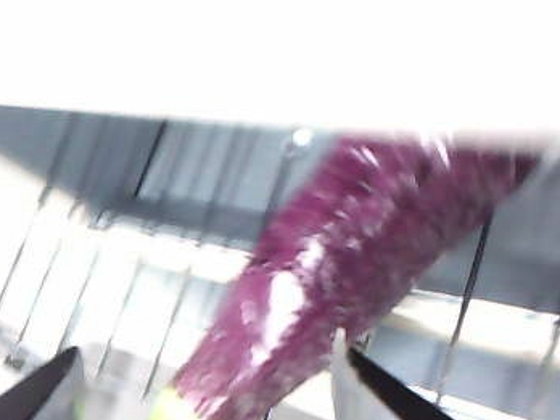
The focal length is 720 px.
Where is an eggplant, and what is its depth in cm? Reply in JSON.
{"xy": [345, 264], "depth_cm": 17.6}
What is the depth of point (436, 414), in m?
0.100
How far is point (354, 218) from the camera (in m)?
0.172
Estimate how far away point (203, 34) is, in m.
0.088
